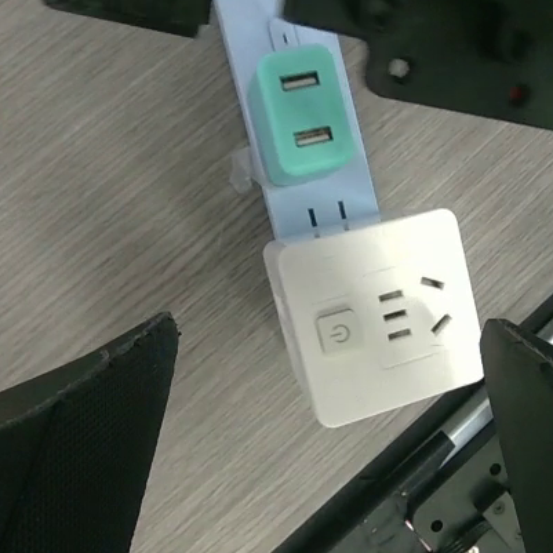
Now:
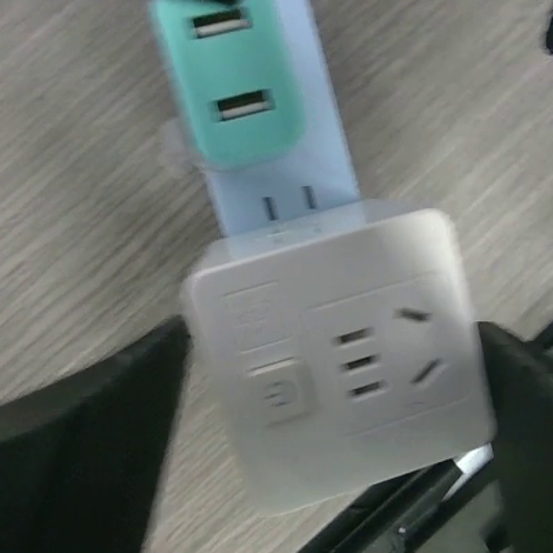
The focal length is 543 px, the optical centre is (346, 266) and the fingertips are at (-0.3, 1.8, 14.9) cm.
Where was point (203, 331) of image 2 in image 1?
[285, 289]
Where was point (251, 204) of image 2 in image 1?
[299, 214]
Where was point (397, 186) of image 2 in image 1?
[406, 205]
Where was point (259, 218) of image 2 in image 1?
[305, 224]
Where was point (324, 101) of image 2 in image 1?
[358, 138]
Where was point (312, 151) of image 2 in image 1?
[347, 174]
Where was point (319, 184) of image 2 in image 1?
[350, 199]
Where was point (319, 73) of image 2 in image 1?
[351, 118]
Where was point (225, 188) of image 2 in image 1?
[280, 200]
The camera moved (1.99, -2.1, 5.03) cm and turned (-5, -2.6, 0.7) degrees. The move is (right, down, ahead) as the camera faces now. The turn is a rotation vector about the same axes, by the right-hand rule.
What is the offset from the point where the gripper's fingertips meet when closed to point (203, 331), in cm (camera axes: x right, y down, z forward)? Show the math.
Same point in image 1: (285, 289)
Lens distortion: small
Without the rotation = (285, 289) rotated by (5, 2.6, -0.7) degrees = (310, 242)
Parallax in x = 310 - 203 = 107 px
Pixels from centre = 310 - 346 = -36 px
Depth = (focal length × move right - pixels from centre × move ahead) / parallax = (543 × 1.99 - (-36) × 5.03) / 107 = (1080.57 - (-181.08)) / 107 = 1261.65 / 107 = 11.8 cm
Right of the camera = (x - centre x) × depth / focal length = (203 - 346) × 11.8 / 543 = -3.1 cm
Down from the camera = (y - centre y) × depth / focal length = (331 - 266) × 11.8 / 543 = 1.4 cm
Offset = (right, down, depth) - fingertips = (-3.1, 1.4, 11.8) - (-0.3, 1.8, 14.9) = (-2.8, -0.4, -3.1) cm
Between the fingers? no
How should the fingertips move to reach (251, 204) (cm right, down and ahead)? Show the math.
Same point in image 1: (299, 214)
Lens distortion: small
Without the rotation = (299, 214) rotated by (5, 2.6, -0.7) degrees = (322, 166)
Parallax in x = 322 - 251 = 71 px
Pixels from centre = 322 - 346 = -24 px
Depth = (focal length × move right - pixels from centre × move ahead) / parallax = (543 × 1.99 - (-24) × 5.03) / 71 = (1080.57 - (-120.72)) / 71 = 1201.29 / 71 = 16.9 cm
Right of the camera = (x - centre x) × depth / focal length = (251 - 346) × 16.9 / 543 = -3.0 cm
Down from the camera = (y - centre y) × depth / focal length = (204 - 266) × 16.9 / 543 = -1.9 cm
Offset = (right, down, depth) - fingertips = (-3.0, -1.9, 16.9) - (-0.3, 1.8, 14.9) = (-2.7, -3.7, 2.0) cm
Between the fingers? no
